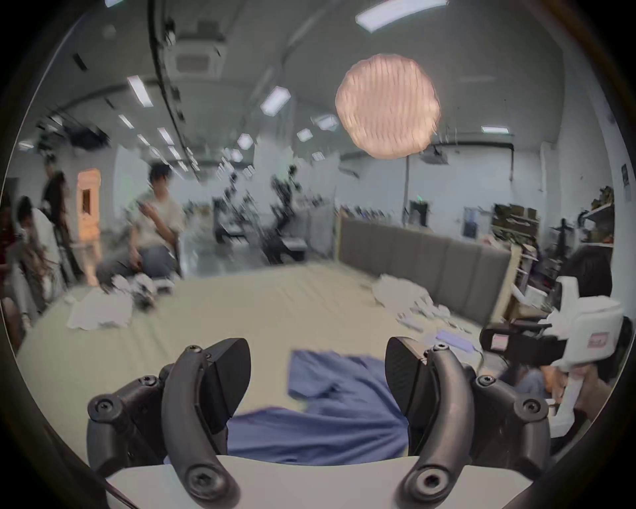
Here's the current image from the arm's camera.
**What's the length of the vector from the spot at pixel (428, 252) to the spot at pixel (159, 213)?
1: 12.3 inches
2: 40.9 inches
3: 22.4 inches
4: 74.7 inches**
4

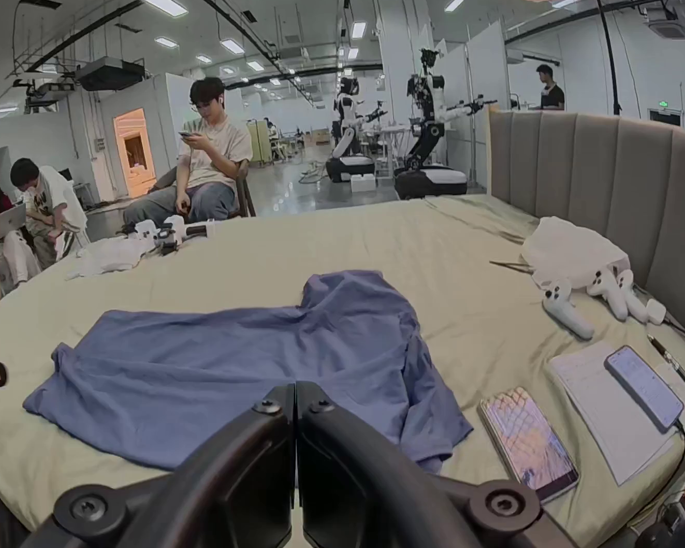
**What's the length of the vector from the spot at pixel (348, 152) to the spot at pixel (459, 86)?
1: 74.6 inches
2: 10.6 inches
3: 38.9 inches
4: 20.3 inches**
1

